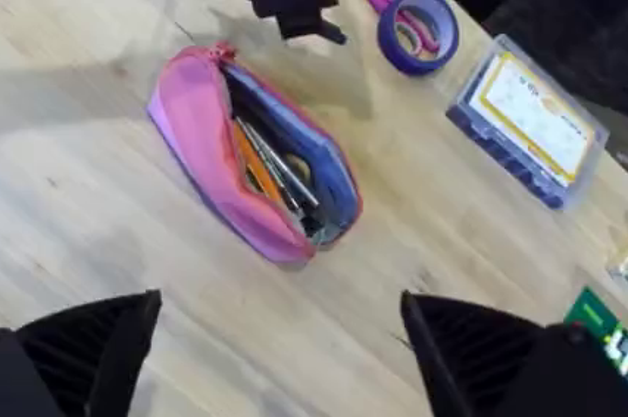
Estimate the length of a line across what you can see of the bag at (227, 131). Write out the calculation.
True size ≈ 22.6 cm
Edge pixels: (162, 70), (339, 237)
Apparent size = sqrt((339 - 162)^2 + (237 - 70)^2) = 243 px
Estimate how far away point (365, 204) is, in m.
0.584
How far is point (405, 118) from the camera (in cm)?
62.9
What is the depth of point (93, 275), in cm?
47.3
